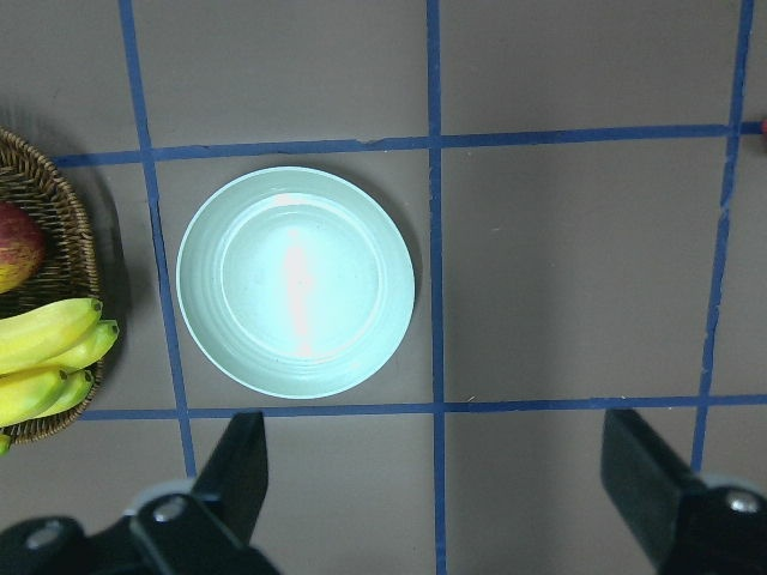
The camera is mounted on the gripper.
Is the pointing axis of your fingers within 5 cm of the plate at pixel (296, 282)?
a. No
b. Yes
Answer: a
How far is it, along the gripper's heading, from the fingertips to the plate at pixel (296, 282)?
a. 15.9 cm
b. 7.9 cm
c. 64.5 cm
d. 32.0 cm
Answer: d
